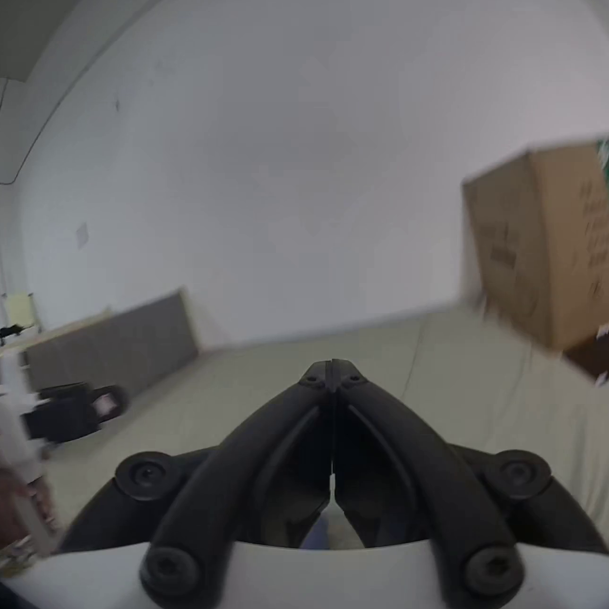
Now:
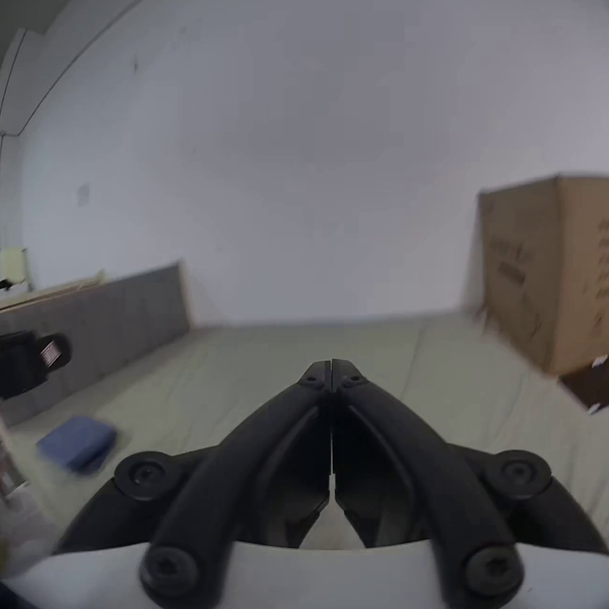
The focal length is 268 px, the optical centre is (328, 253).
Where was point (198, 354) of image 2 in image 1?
[207, 375]
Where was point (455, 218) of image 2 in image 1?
[442, 211]
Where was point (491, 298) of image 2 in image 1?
[489, 284]
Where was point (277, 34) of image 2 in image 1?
[246, 57]
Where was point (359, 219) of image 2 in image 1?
[347, 226]
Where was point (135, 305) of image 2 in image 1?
[142, 335]
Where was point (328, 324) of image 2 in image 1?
[331, 332]
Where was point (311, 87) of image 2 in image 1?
[285, 104]
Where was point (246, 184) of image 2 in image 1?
[235, 207]
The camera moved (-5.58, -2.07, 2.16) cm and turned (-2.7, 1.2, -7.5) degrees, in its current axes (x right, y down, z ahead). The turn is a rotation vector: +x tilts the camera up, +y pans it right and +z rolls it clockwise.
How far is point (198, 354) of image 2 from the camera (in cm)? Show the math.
In image 1: (207, 375)
Lens distortion: too large to triangulate
Depth ~ 99.2 cm
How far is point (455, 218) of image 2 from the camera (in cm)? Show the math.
In image 1: (442, 211)
Lens distortion: too large to triangulate
Depth ~ 106.3 cm
